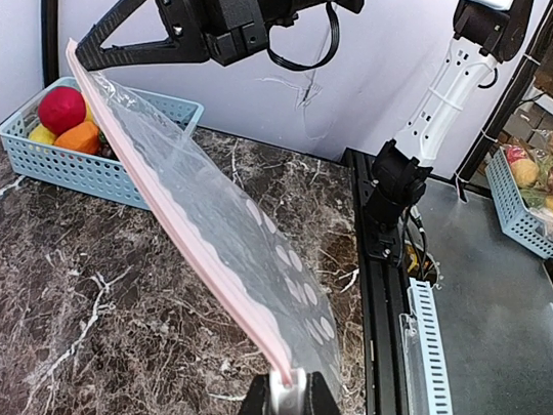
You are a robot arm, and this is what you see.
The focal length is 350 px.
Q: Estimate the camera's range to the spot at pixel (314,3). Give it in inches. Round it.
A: 8 in
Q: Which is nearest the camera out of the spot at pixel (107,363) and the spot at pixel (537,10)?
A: the spot at pixel (107,363)
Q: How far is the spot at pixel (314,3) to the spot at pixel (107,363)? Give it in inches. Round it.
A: 15 in
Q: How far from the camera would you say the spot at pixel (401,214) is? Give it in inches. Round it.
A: 24 in
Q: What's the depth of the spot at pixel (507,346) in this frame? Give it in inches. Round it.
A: 18 in
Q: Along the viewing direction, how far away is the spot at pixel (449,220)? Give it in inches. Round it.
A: 26 in
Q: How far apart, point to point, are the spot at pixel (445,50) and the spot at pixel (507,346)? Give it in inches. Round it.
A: 22 in
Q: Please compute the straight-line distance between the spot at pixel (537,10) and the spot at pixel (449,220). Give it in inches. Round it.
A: 19 in
